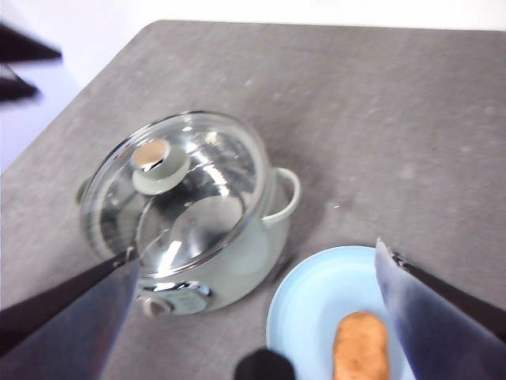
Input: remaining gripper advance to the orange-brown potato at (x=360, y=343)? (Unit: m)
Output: 0.162 m
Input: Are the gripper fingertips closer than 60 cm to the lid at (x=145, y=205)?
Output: yes
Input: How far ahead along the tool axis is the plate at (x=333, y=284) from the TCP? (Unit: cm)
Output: 23.1 cm
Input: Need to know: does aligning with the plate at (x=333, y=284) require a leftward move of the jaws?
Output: no
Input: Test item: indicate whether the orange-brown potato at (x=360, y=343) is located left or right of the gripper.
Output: right
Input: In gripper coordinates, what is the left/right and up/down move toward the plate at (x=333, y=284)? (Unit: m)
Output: right by 0.087 m, down by 0.182 m
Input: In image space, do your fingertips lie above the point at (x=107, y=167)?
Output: no
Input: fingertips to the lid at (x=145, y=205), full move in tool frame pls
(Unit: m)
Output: left by 0.141 m, down by 0.108 m, forward by 0.292 m
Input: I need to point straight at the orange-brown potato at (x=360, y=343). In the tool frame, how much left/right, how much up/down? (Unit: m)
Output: right by 0.102 m, down by 0.202 m
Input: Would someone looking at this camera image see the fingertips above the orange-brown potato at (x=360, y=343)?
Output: yes
